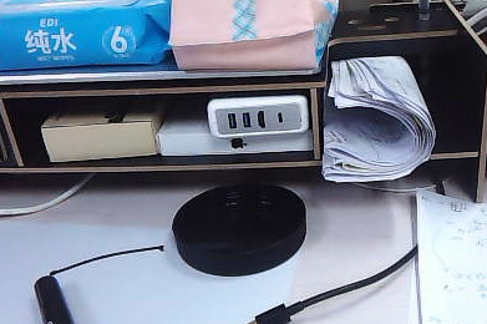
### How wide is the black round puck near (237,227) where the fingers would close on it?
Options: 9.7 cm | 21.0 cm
9.7 cm

